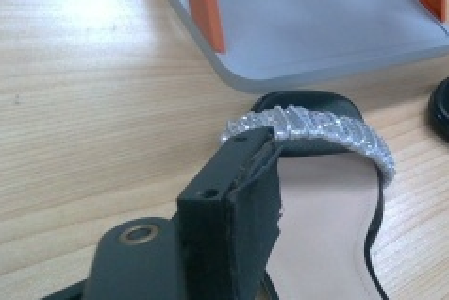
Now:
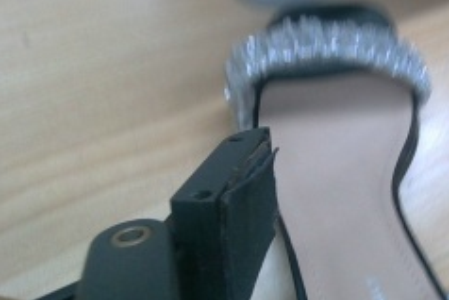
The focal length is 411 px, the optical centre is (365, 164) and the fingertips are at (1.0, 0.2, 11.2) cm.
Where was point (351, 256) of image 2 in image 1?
out of view
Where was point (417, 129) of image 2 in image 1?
[383, 204]
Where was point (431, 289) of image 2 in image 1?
out of view
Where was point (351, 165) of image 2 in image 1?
[328, 233]
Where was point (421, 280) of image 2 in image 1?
out of view
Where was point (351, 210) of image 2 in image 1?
[331, 272]
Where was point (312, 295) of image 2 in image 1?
out of view
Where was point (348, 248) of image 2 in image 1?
out of view
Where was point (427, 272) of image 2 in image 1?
out of view
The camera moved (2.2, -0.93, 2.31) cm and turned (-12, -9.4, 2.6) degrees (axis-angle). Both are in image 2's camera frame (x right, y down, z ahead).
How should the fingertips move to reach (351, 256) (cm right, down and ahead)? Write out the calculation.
Same point in image 1: out of view, so can't triangulate
Estimated depth ≈ 14.7 cm
Right of the camera = (x - centre x) · depth / focal length = (351 - 365) · 14.7 / 411 = -0.5 cm
Down from the camera = (y - centre y) · depth / focal length = (256 - 164) · 14.7 / 411 = 3.3 cm
From the fingertips = (right, down, depth) - fingertips = (-0.5, 3.3, 14.7) - (1.0, 0.2, 11.2) = (-1.5, 3.1, 3.5) cm
Would the fingertips close on that exact spot? no
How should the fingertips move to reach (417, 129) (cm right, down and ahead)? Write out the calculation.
Same point in image 1: (383, 204)
Lens distortion: small
Corrected for the turn = (383, 204) rotated by (12, 9.4, -2.6) degrees = (452, 115)
Parallax in x = 452 - 417 = 35 px
Pixels from centre = 452 - 365 = 87 px
Depth = (focal length · move right - pixels from centre · move ahead) / parallax = (411 · 2.2 - 87 · 2.31) / 35 = (904.2 - 200.97) / 35 = 703.23 / 35 = 20.1 cm
Right of the camera = (x - centre x) · depth / focal length = (417 - 365) · 20.1 / 411 = 2.5 cm
Down from the camera = (y - centre y) · depth / focal length = (129 - 164) · 20.1 / 411 = -1.7 cm
From the fingertips = (right, down, depth) - fingertips = (2.5, -1.7, 20.1) - (1.0, 0.2, 11.2) = (1.5, -1.9, 8.9) cm
Would the fingertips close on that exact spot? no
